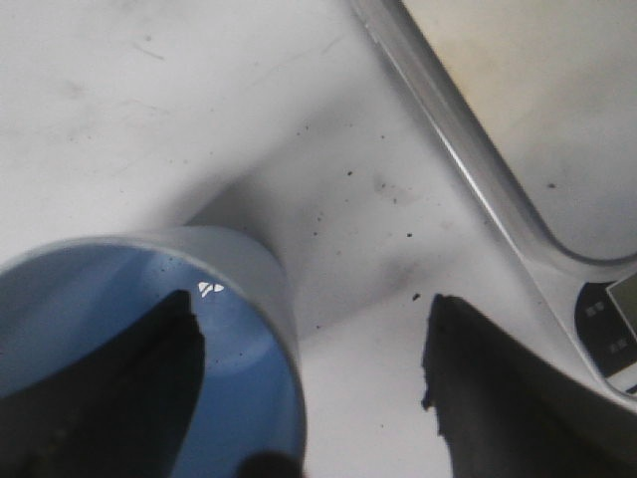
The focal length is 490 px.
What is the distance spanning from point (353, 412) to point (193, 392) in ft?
0.274

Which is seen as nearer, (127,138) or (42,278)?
(42,278)

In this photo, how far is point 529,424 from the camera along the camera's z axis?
2.95 inches

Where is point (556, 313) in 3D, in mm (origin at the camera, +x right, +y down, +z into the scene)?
(75, 30, 155)

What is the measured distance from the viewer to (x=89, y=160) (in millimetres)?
173

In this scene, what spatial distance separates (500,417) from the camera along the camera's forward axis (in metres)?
0.084

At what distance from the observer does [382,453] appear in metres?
0.181

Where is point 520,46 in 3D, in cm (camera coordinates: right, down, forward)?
(5.2, -4.4, 12.8)

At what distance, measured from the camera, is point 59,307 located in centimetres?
12.6

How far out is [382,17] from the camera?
0.133 meters

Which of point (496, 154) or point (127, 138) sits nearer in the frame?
point (496, 154)

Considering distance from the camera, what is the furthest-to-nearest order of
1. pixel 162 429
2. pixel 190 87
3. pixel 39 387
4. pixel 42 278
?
1. pixel 190 87
2. pixel 42 278
3. pixel 162 429
4. pixel 39 387

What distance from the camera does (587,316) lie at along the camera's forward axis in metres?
0.154

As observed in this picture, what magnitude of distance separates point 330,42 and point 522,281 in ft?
0.348

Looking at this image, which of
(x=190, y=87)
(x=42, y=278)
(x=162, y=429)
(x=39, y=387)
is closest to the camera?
(x=39, y=387)

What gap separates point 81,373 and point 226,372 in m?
0.102

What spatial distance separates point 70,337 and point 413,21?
0.400 feet

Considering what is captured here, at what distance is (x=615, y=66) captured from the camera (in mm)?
127

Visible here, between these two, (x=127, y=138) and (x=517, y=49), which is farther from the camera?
(x=127, y=138)

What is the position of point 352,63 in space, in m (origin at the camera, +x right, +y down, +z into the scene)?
(0.011, -0.052, 0.166)

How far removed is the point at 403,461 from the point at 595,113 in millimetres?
135

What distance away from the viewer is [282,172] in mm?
171

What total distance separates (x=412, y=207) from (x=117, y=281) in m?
0.100
